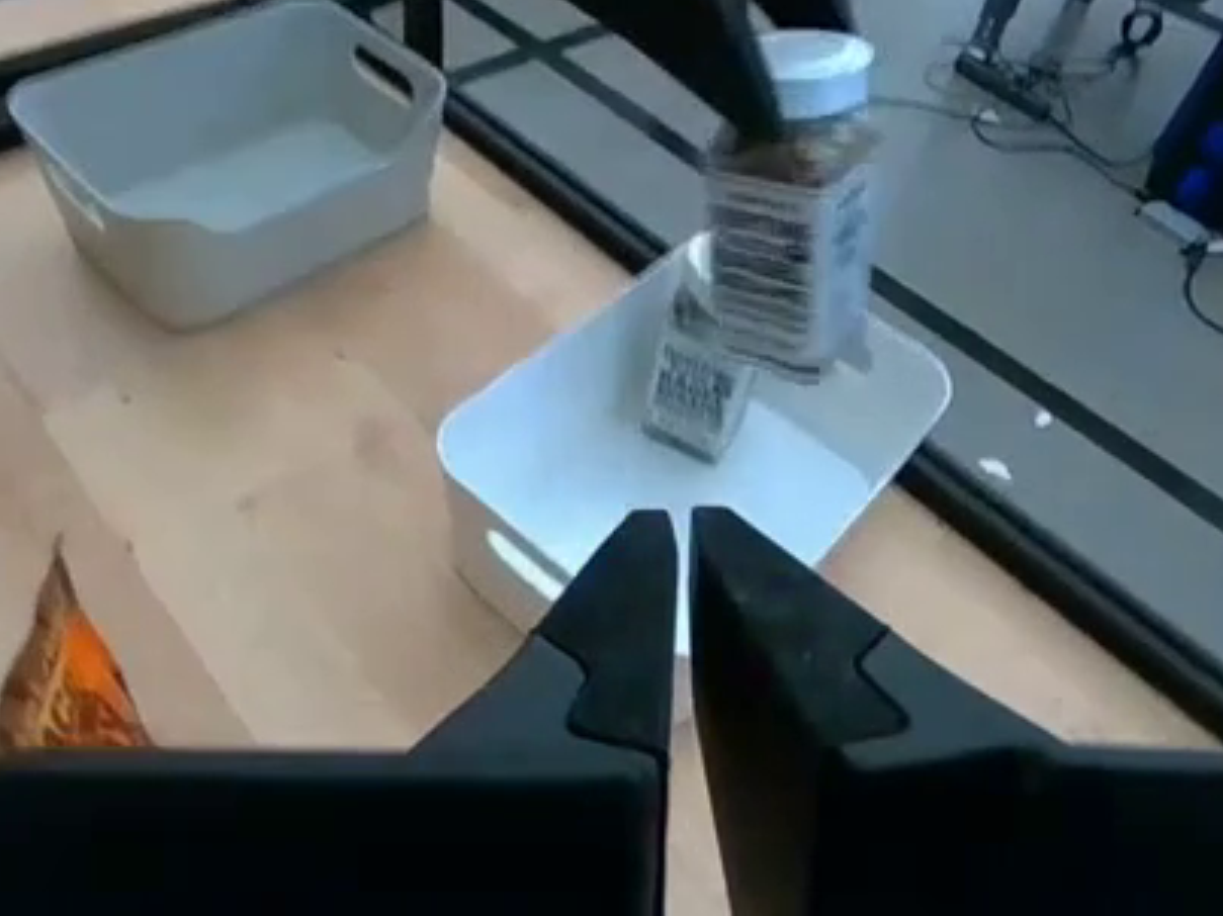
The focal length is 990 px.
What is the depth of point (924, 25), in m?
2.716
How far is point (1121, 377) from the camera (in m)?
1.805
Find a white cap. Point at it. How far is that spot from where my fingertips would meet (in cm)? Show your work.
Where the fingertips would meet: pixel (677, 544), depth ≈ 10.9 cm
White cap: pixel (814, 62), depth ≈ 28.0 cm
Ahead = object depth - fingertip depth = 28.0 - 10.9 = 17.1 cm
Right of the fingertips ≈ 5.6 cm
Down from the fingertips ≈ -10.8 cm
Distance = √(ahead² + right² + down²) = √(17.1² + 5.6² + (-10.8)²) = 21.0 cm
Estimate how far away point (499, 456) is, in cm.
42.0
